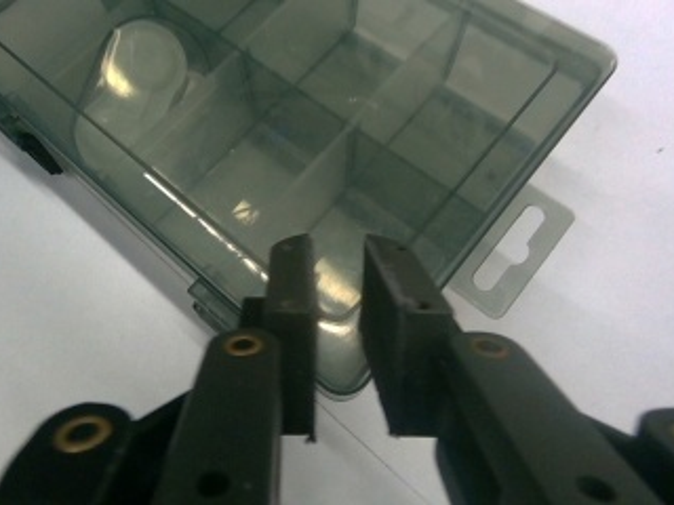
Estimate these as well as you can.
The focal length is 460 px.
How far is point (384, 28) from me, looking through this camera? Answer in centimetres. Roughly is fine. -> 21
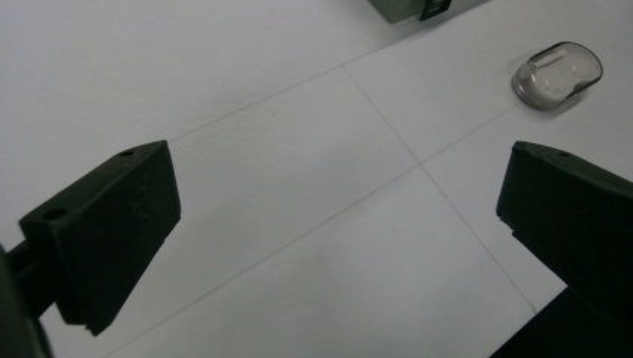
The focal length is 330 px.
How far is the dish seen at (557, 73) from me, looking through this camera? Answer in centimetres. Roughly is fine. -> 23
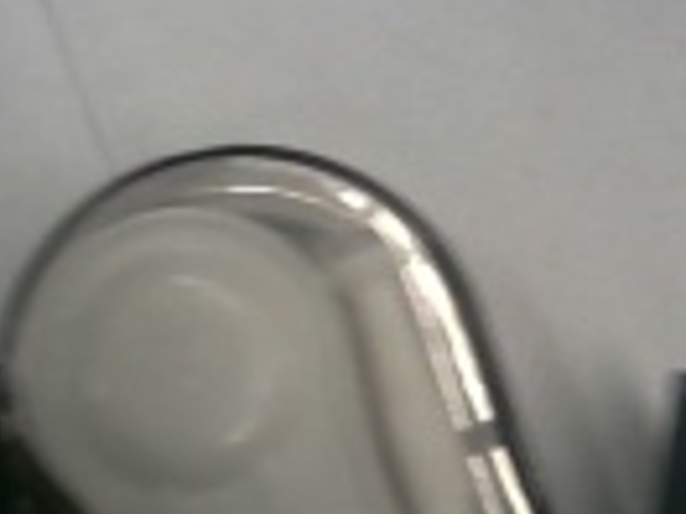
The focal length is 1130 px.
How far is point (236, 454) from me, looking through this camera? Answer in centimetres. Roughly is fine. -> 9
